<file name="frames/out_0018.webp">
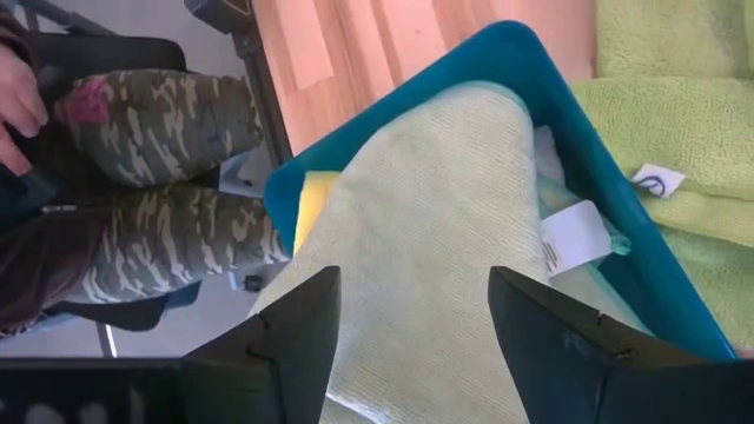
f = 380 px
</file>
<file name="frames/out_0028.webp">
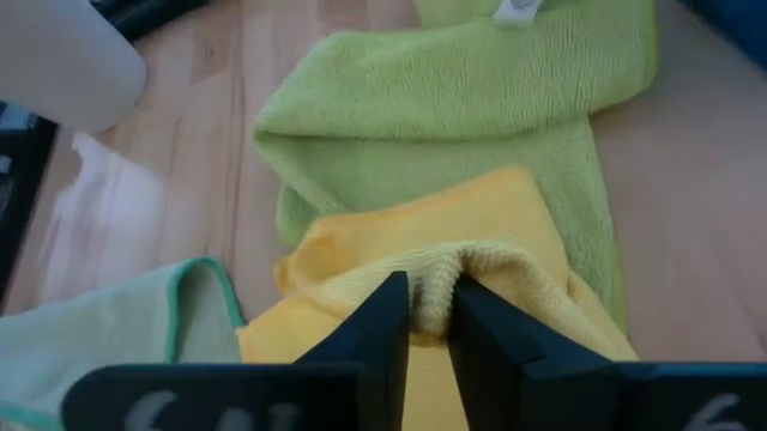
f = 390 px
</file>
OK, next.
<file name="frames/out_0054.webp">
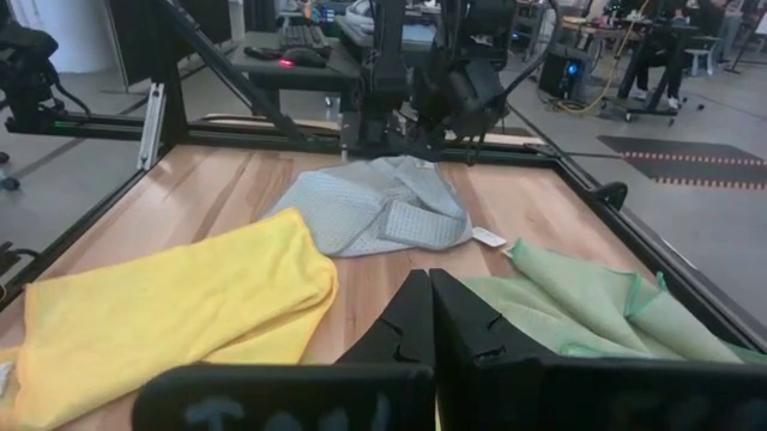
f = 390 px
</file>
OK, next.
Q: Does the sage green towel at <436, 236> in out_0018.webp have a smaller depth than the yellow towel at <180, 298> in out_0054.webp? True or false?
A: True.
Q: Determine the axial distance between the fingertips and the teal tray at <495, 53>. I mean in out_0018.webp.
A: 14.1 centimetres.
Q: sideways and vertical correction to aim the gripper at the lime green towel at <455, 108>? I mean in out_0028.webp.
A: Right by 2.6 centimetres / up by 4.1 centimetres.
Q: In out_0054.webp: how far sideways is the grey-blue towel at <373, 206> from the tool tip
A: Left by 2.9 centimetres.
